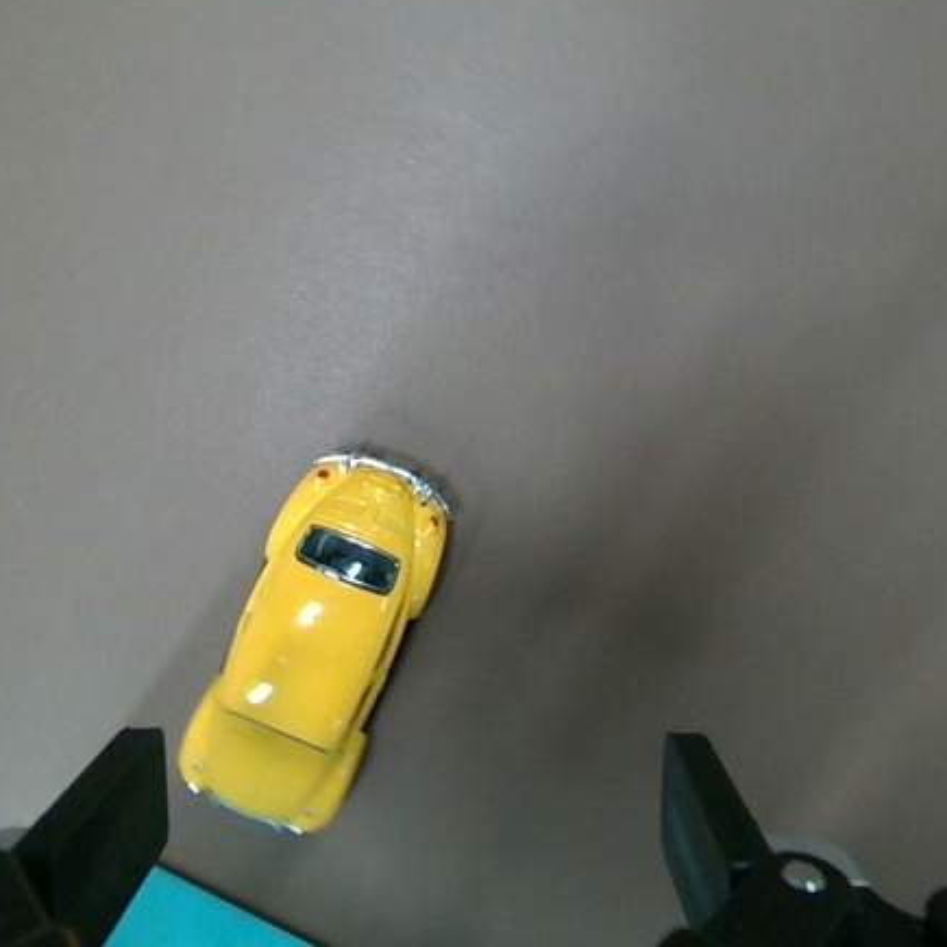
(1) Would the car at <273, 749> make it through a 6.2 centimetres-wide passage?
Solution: yes
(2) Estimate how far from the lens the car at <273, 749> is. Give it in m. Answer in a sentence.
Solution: From the viewpoint of this photo, the car at <273, 749> is 0.223 metres away.
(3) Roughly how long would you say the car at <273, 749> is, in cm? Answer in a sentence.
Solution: The span of the car at <273, 749> along its longest direction is 10.4 centimetres.
